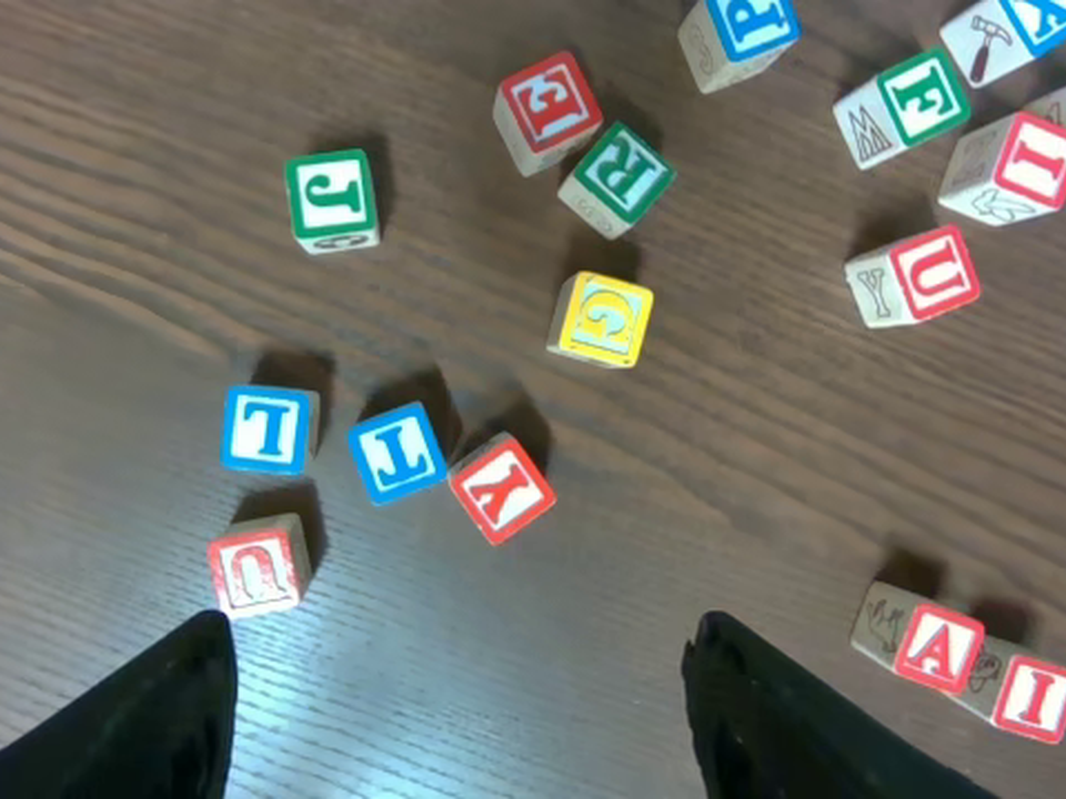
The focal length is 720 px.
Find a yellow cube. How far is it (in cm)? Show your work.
Location: (607, 307)
Edges: (558, 308), (645, 333)
Size in the image = √((645 − 558)² + (333 − 308)²) = 91 px
Actual size ≈ 3.4 cm
Depth = focal length × actual size ÷ size in the image = 720 × 3.4 ÷ 91 = 26.9 cm
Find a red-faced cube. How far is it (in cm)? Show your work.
Location: (503, 489)
Edges: (476, 453), (527, 525)
Size in the image = √((527 − 476)² + (525 − 453)²) = 88 px
Actual size ≈ 3.3 cm
Depth = focal length × actual size ÷ size in the image = 720 × 3.3 ÷ 88 = 27.0 cm
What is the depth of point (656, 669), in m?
0.304
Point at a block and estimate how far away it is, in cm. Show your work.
Location: (547, 114)
Edges: (503, 135), (591, 91)
Size in the image = √((591 − 503)² + (135 − 91)²) = 98 px
Actual size ≈ 3.6 cm
Depth = focal length × actual size ÷ size in the image = 720 × 3.6 ÷ 98 = 26.4 cm
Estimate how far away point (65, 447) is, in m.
0.291
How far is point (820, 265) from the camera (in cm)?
30.1
